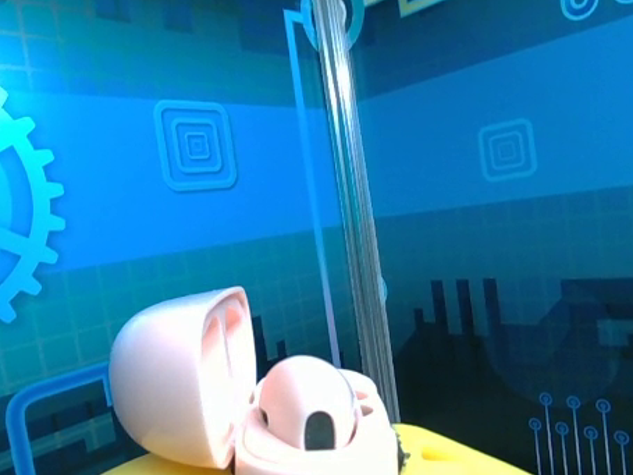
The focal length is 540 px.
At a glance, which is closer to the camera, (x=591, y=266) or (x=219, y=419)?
(x=219, y=419)

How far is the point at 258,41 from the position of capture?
31.62 inches

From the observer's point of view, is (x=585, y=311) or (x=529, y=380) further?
(x=529, y=380)

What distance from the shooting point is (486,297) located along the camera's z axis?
0.78 meters

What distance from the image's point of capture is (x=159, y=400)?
0.07 m

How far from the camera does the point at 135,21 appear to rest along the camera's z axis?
66.2cm

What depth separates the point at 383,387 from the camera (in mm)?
900

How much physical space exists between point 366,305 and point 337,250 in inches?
4.14

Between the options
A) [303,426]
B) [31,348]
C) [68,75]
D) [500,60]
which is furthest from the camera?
[500,60]

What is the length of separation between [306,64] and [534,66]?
0.35 meters

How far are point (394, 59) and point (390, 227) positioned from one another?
0.26 m

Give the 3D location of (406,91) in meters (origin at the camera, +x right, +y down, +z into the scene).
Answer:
(0.136, -0.220, 0.827)

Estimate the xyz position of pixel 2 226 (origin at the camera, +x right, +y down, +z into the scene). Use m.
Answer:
(-0.314, -0.011, 0.535)

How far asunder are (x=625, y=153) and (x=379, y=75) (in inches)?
14.76

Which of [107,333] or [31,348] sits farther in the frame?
[107,333]

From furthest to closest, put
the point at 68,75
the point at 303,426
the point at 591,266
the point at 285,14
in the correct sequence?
the point at 285,14 → the point at 591,266 → the point at 68,75 → the point at 303,426

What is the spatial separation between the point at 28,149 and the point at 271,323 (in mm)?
385

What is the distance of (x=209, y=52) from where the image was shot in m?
0.74

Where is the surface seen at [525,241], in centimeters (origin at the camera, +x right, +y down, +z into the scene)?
(28.1, 0.6, 73.2)

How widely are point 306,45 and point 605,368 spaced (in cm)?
63.9

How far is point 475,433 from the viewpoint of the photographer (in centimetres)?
81.8

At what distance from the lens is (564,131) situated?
68.2 centimetres

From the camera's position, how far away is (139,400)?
7.3 centimetres
